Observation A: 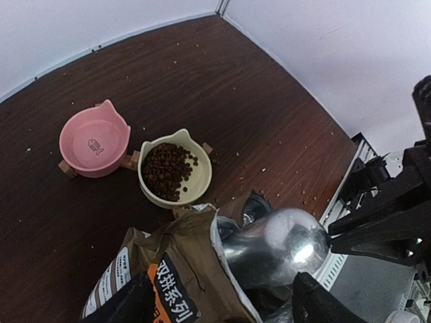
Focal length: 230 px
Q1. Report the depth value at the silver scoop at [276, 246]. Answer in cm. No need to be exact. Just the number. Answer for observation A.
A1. 14

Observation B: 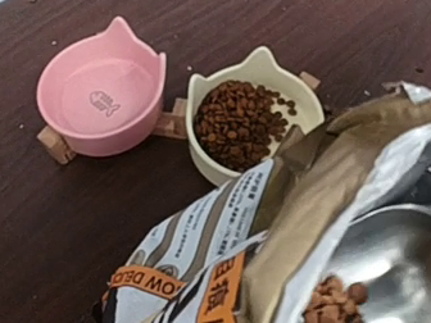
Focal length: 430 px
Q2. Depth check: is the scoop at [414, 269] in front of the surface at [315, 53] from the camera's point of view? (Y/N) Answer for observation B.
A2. Y

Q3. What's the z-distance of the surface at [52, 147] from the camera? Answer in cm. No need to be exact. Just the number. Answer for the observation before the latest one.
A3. 36

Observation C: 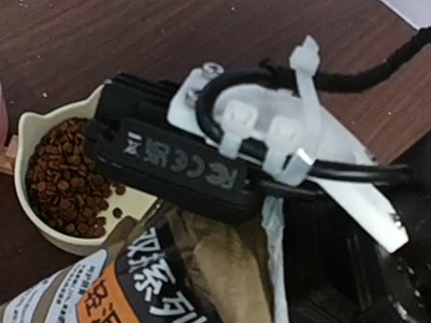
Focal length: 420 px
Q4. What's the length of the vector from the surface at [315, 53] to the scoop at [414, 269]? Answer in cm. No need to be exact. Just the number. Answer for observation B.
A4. 40

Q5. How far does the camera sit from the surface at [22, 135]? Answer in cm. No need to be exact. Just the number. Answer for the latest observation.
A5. 31

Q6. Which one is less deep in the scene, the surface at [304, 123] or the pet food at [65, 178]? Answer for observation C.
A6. surface at [304, 123]

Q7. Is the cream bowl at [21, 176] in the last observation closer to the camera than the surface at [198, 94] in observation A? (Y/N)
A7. Y

